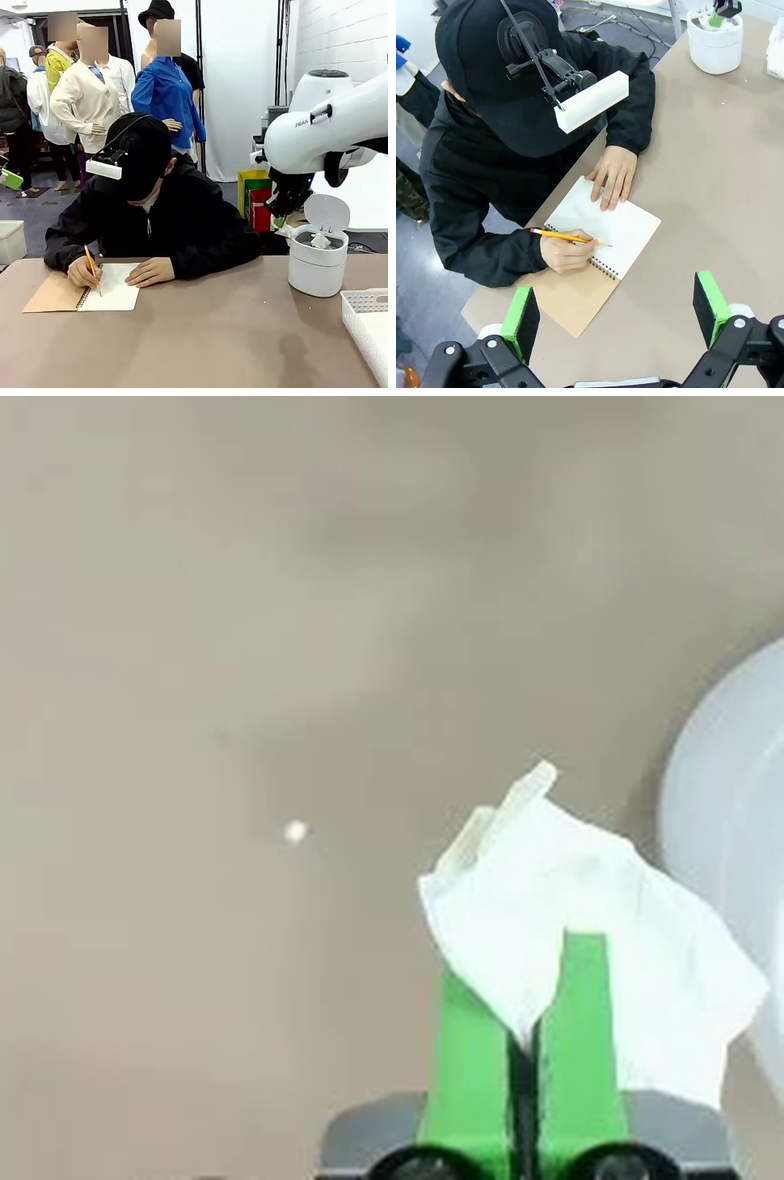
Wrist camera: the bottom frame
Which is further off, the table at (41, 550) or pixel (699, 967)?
Farther: the table at (41, 550)
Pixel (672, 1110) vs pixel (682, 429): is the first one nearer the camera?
Yes
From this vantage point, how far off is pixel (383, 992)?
Roughly 357 millimetres.
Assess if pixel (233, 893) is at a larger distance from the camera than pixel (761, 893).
Yes
